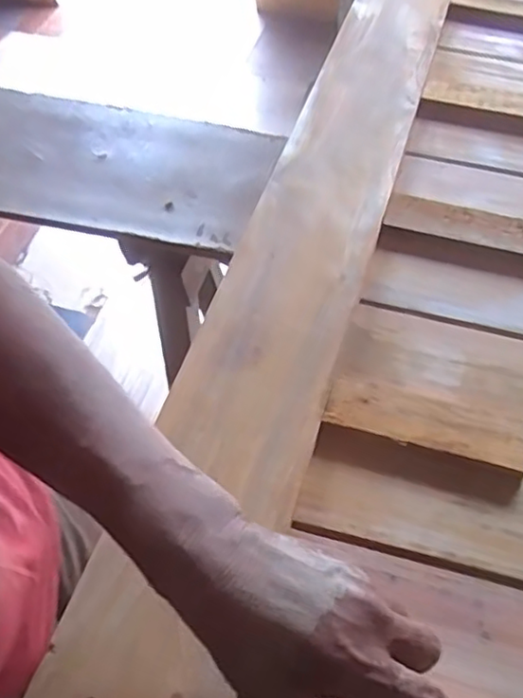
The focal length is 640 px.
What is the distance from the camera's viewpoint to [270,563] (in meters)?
0.32

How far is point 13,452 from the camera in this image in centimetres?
36.0

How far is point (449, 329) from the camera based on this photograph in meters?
0.53

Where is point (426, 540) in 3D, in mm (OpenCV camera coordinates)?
(114, 132, 417)

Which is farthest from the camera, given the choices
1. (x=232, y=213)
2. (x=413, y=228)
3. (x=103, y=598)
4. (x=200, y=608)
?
(x=232, y=213)

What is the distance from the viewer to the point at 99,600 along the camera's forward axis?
1.291ft

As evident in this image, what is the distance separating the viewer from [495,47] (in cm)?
79.2

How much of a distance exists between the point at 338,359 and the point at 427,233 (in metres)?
0.17

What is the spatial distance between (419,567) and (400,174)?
1.281 feet

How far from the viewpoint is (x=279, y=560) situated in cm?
32.0

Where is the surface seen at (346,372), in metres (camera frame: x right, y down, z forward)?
(0.069, 0.020, 0.492)

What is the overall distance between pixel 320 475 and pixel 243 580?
0.15m

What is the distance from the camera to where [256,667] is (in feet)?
1.02

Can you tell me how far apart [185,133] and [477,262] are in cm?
37.7

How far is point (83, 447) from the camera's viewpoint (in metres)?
0.33

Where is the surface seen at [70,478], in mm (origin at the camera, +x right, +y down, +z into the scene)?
(-97, 69, 339)

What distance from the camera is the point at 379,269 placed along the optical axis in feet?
1.86

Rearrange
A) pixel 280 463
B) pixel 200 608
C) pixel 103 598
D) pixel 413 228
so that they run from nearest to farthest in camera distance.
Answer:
pixel 200 608
pixel 103 598
pixel 280 463
pixel 413 228

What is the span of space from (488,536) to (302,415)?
0.512 ft

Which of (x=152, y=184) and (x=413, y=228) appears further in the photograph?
(x=152, y=184)

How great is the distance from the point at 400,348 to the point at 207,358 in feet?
0.51

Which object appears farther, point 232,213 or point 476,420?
point 232,213

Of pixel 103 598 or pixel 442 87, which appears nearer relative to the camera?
pixel 103 598
